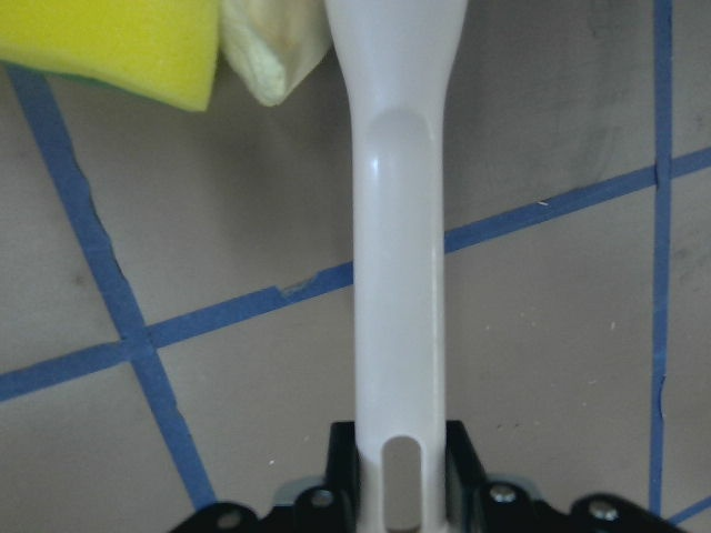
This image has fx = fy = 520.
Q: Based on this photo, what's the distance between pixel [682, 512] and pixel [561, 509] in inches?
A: ~4in
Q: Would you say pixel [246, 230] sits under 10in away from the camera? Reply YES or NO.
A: YES
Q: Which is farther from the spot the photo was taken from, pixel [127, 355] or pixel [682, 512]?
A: pixel [682, 512]
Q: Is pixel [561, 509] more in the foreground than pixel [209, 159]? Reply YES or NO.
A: NO
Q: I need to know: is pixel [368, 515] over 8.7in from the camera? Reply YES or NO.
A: NO
